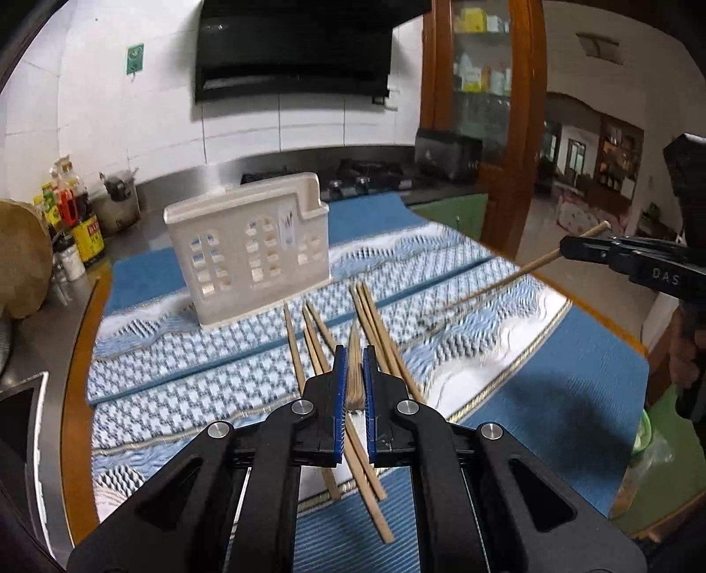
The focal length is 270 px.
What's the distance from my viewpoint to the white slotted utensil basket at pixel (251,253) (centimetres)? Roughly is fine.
Approximately 29 cm.

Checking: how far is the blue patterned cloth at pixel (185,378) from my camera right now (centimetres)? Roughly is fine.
Approximately 23 cm.

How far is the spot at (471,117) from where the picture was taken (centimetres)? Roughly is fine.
Approximately 117 cm.

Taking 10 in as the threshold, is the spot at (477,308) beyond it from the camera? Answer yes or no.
Yes.

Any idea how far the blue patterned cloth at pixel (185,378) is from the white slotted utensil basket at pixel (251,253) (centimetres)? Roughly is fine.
Approximately 16 cm.

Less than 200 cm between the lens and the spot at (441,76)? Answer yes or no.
Yes.

